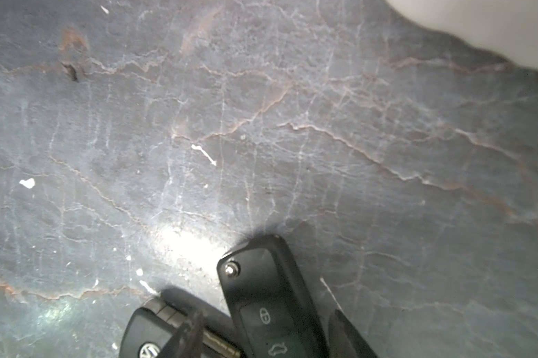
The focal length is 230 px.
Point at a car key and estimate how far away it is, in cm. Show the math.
Pixel: (267, 294)
Opposite edges: (237, 331), (314, 306)
Span in pixels = sqrt((314 - 237)^2 + (331 - 306)^2) = 81 px
Real span: about 3.4 cm
Depth = focal length * real span / span in pixels = 230 * 3.4 / 81 = 9.7 cm
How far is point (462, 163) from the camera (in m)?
0.09
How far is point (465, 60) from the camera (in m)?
0.09
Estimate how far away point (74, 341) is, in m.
0.14
